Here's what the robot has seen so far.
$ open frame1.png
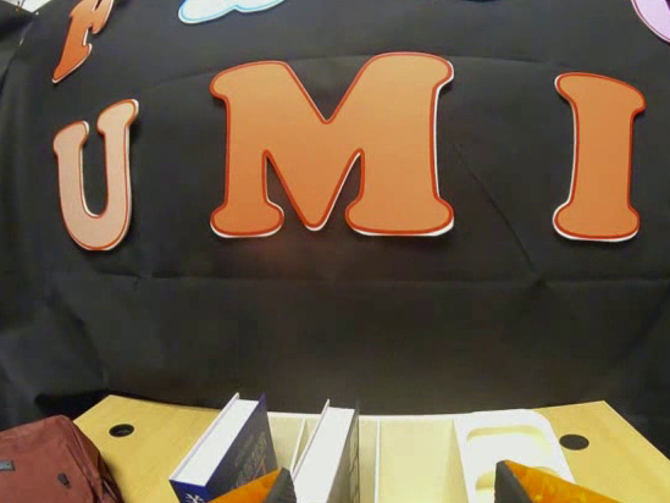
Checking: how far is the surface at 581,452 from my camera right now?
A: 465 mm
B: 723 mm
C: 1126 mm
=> A
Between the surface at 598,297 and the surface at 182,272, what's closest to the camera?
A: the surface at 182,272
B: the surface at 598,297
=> B
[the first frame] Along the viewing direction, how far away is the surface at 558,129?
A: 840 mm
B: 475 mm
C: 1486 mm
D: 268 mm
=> B
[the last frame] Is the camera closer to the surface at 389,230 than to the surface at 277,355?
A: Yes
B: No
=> A
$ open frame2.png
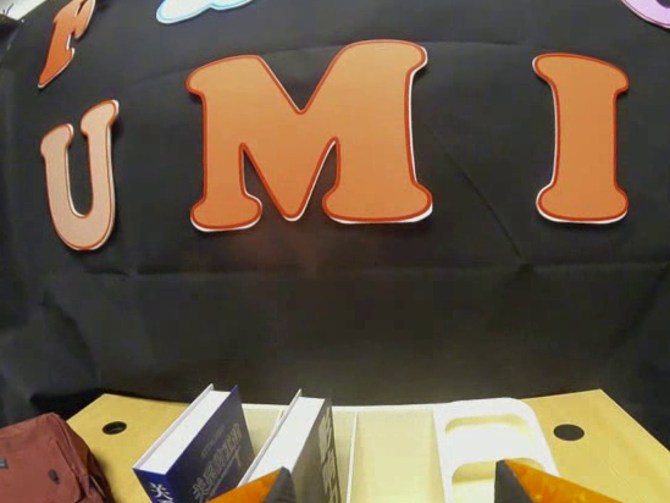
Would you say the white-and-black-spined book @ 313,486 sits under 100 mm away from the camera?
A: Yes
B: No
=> B
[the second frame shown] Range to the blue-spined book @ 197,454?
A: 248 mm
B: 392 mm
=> A
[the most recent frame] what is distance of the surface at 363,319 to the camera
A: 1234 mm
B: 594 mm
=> B
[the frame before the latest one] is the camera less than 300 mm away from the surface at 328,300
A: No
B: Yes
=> A
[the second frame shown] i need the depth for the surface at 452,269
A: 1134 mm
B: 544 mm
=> B
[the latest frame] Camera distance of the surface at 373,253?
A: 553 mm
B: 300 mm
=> A
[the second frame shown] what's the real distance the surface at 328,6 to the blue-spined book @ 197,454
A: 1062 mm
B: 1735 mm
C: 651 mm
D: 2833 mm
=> C
